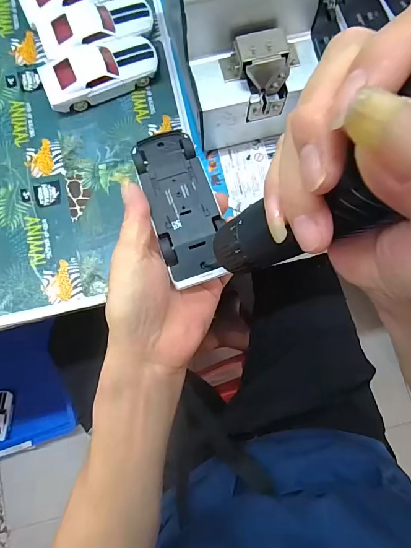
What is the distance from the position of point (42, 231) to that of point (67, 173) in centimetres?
7.2

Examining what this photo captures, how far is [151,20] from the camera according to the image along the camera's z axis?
408 millimetres

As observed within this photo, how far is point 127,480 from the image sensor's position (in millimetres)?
274

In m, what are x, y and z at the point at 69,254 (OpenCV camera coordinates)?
(-0.147, -0.021, 0.387)

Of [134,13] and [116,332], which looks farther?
[134,13]

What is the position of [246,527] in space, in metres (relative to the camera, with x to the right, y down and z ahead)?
(0.040, 0.246, 0.351)

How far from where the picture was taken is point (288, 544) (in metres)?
0.313

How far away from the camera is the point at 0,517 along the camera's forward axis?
1042mm

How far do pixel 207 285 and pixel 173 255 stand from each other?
0.041 metres

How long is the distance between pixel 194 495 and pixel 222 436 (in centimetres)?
7.5

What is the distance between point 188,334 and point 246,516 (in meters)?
0.235

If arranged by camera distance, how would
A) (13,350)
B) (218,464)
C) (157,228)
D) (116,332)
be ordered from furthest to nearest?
1. (13,350)
2. (218,464)
3. (157,228)
4. (116,332)

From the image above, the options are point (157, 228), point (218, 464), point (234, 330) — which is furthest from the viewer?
point (234, 330)

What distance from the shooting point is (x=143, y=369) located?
9.76 inches

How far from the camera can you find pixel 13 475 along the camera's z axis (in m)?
1.077

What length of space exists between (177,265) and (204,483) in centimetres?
31.4

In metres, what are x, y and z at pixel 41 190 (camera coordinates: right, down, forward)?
(-0.184, -0.094, 0.400)

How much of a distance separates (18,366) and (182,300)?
1.015 meters

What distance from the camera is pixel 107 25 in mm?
399

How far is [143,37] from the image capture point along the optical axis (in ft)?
1.333

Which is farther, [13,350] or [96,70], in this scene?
[13,350]

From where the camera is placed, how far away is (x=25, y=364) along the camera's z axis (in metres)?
1.087

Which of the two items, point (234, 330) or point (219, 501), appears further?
point (234, 330)
